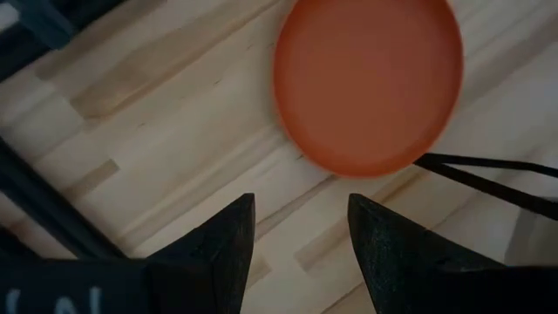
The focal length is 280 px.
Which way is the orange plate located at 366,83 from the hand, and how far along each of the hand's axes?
Right by 0.076 metres, up by 0.031 metres, forward by 0.197 metres.
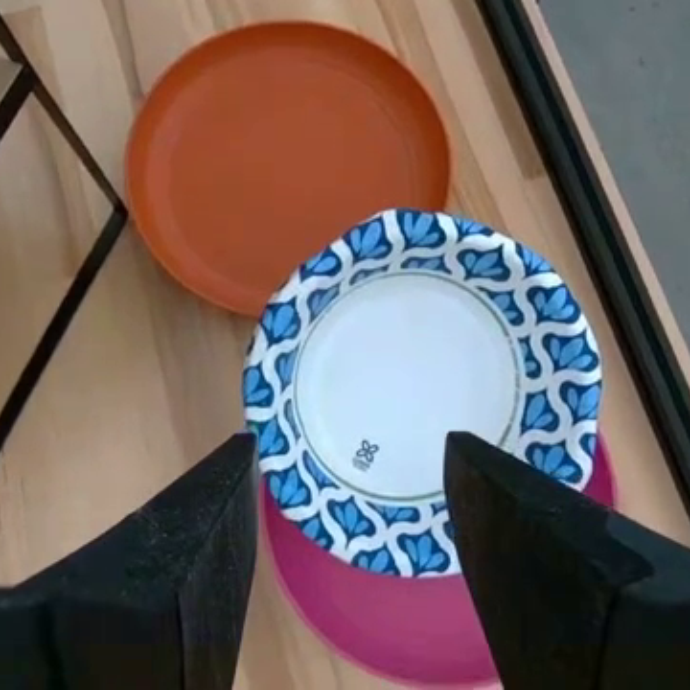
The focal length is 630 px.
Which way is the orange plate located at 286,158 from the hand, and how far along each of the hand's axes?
Left by 0.020 metres, up by 0.028 metres, forward by 0.320 metres.
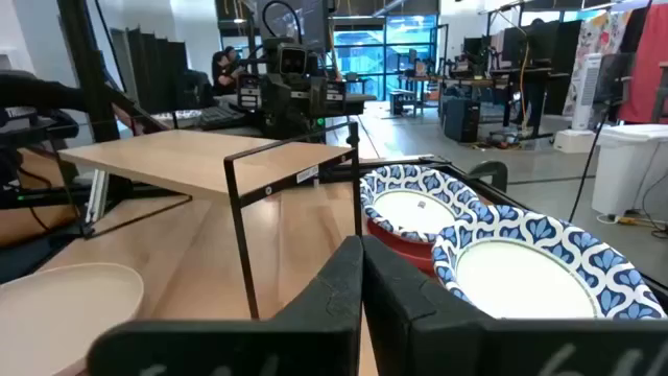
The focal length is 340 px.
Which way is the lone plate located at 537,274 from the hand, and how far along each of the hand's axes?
Right by 0.207 metres, down by 0.155 metres, forward by 0.207 metres.
